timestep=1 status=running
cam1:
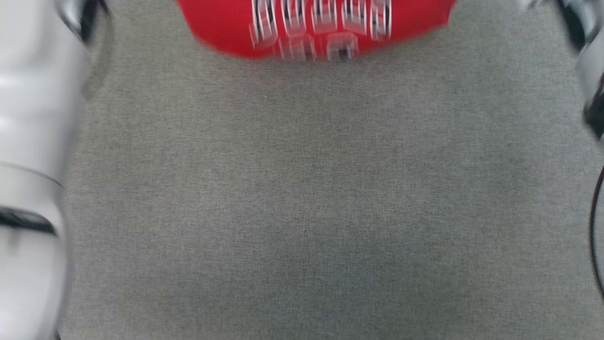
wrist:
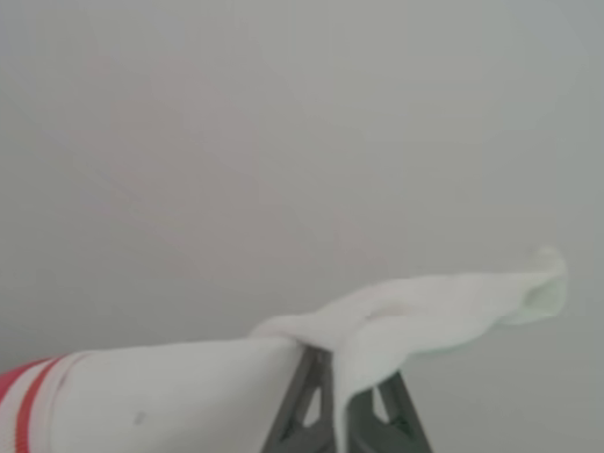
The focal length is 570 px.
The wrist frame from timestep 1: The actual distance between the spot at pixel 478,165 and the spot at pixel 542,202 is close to 4.0 cm.
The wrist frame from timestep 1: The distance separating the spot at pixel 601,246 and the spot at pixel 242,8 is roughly 22.4 cm.
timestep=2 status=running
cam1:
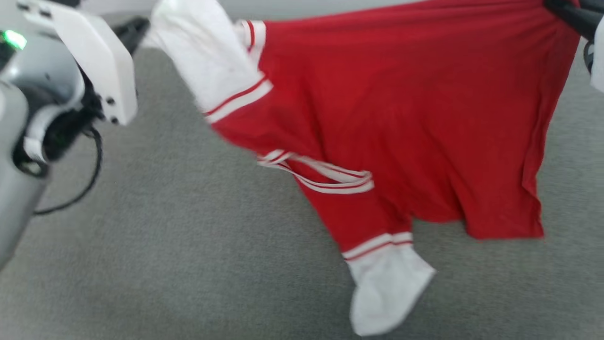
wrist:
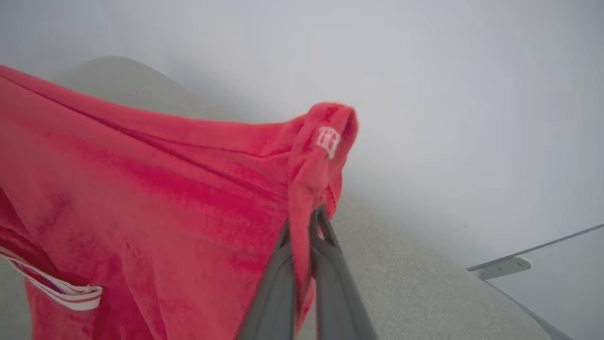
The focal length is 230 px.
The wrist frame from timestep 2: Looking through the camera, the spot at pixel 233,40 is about 46.0 cm away.
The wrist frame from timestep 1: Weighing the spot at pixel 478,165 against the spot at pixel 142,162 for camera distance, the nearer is the spot at pixel 478,165.
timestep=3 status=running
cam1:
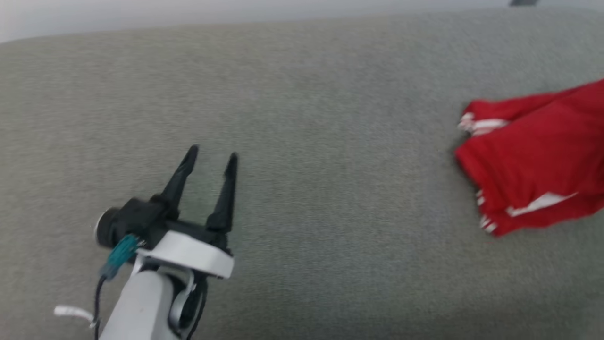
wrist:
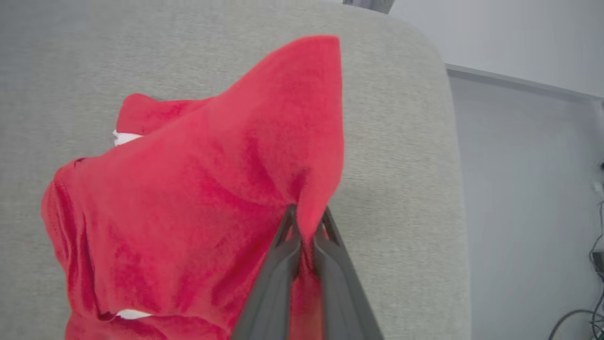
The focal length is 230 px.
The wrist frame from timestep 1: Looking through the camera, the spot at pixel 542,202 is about 29.8 cm away.
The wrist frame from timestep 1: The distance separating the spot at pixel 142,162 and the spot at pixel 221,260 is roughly 7.9 cm.
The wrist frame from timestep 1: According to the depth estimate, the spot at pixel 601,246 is 30.1 cm from the camera.
